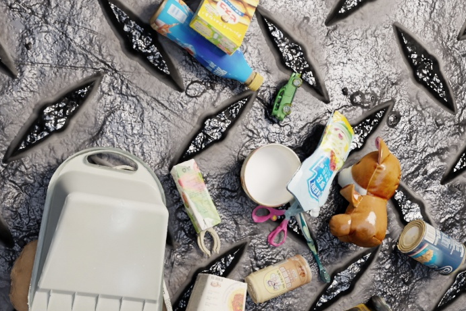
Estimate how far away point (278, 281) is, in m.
1.135
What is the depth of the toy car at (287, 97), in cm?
112.6
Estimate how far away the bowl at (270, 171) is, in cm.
112.7
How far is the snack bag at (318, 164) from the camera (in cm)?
113.0
